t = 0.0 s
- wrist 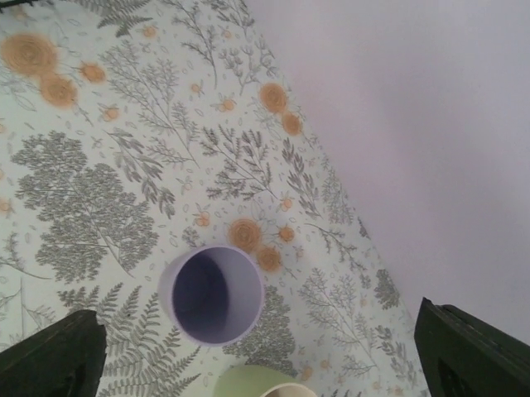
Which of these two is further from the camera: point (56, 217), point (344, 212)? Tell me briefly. Farther: point (344, 212)
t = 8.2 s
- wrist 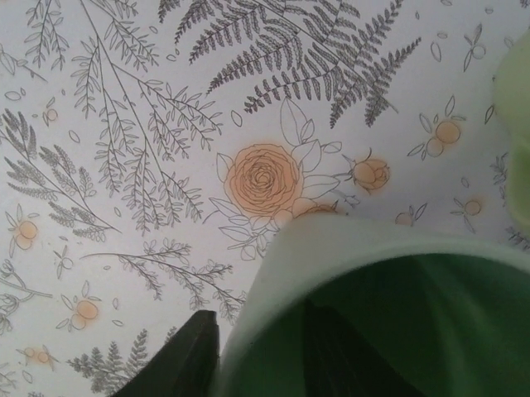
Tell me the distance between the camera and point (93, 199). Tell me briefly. Somewhere near 20 cm.
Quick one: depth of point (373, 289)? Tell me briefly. Estimated at 18 cm.
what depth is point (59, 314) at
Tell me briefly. Close to 21 cm.
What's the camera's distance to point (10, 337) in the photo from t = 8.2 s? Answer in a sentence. It's roughly 21 cm from the lens.
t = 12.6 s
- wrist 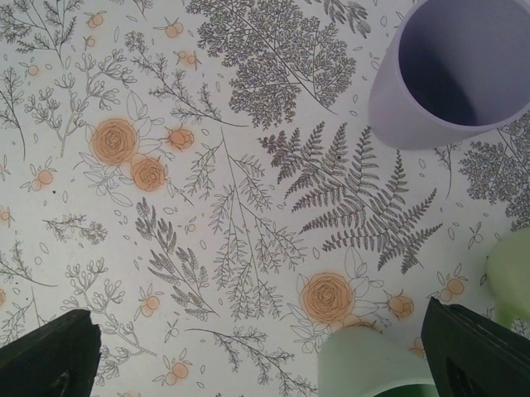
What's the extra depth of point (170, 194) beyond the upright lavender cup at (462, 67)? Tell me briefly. Roughly 5 cm.
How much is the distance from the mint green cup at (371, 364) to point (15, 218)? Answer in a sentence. They're about 29 cm apart.
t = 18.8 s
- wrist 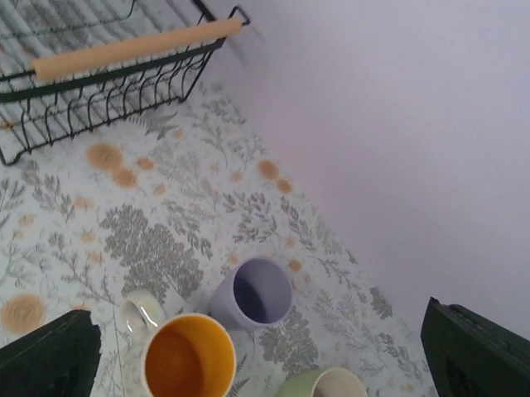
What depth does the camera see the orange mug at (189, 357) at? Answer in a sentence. That's 41 cm.
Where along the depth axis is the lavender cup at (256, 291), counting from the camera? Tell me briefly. About 46 cm from the camera.
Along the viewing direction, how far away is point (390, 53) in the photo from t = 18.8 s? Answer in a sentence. I'd estimate 44 cm.
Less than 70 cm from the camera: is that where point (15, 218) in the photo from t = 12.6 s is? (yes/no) yes
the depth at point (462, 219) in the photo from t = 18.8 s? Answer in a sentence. I'd estimate 47 cm.
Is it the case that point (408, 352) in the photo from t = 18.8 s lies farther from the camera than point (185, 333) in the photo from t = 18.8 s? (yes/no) yes
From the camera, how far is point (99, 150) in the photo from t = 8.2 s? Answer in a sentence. Point (99, 150) in the photo from t = 8.2 s sits about 19 cm away.
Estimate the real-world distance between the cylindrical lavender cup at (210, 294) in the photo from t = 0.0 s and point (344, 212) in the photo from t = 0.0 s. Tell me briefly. Close to 21 cm.
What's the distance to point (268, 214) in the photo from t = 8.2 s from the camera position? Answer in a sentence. The camera is 19 cm from point (268, 214) in the photo from t = 8.2 s.
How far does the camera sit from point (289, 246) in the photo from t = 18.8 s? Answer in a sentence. Point (289, 246) in the photo from t = 18.8 s sits about 57 cm away.
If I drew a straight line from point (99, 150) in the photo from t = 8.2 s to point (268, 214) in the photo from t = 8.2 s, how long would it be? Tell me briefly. Estimated: 10 cm.
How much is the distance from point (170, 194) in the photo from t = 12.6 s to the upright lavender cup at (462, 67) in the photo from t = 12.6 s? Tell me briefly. Straight line: 23 cm.
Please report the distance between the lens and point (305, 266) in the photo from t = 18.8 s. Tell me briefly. About 57 cm from the camera.
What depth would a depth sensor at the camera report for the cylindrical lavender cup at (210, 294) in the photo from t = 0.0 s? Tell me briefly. 37 cm.
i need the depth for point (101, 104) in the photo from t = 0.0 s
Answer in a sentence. I'd estimate 36 cm.
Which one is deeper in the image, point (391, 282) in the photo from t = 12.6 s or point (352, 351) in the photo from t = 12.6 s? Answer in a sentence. Point (391, 282) in the photo from t = 12.6 s is further.
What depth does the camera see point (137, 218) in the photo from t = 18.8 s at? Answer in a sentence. I'd say 47 cm.
